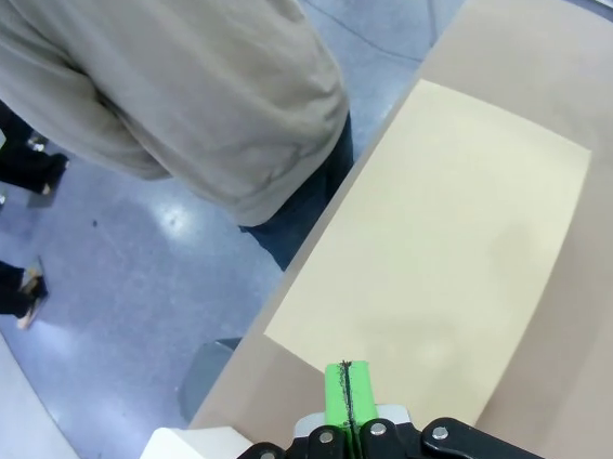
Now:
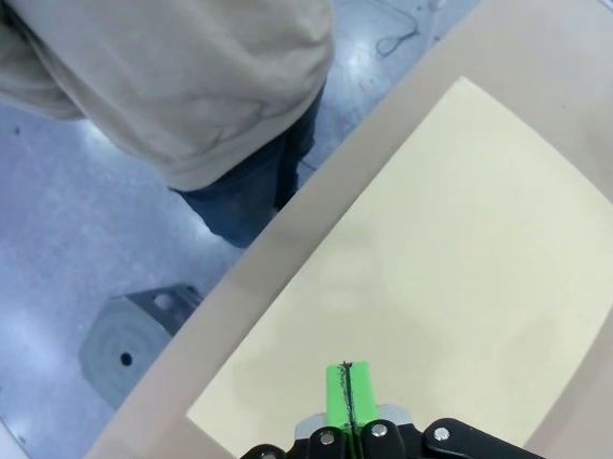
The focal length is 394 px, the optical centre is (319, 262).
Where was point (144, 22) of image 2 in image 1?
[200, 94]
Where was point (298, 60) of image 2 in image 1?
[316, 107]
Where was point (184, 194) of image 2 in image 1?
[252, 230]
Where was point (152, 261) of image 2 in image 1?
[237, 321]
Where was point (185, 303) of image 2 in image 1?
hidden
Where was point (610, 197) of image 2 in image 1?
[585, 146]
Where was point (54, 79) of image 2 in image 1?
[141, 144]
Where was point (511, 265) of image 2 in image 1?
[475, 193]
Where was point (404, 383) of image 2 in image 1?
[410, 288]
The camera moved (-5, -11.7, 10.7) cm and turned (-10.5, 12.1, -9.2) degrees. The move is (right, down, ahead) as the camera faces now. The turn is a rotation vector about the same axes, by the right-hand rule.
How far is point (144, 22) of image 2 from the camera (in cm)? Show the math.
In image 1: (200, 94)
Lens distortion: too large to triangulate
Estimated depth: about 26.5 cm
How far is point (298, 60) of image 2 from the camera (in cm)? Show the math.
In image 1: (316, 107)
Lens distortion: too large to triangulate
Estimated depth: about 41.7 cm
